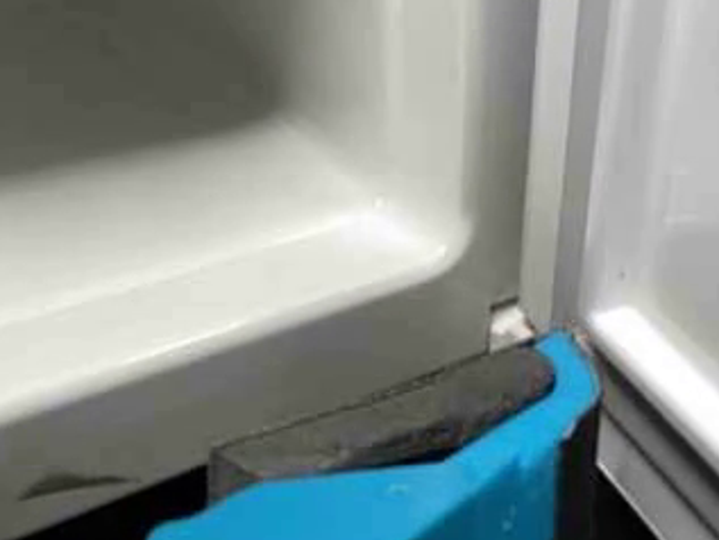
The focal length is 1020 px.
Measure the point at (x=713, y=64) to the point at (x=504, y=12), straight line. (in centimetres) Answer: About 6.1 centimetres
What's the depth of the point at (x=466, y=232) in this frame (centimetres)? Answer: About 26.4 centimetres
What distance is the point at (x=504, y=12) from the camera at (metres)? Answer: About 0.229 metres
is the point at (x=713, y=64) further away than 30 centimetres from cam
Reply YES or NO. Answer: NO
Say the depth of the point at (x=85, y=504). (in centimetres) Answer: About 24.4 centimetres
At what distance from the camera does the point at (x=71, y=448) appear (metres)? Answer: About 0.237 metres
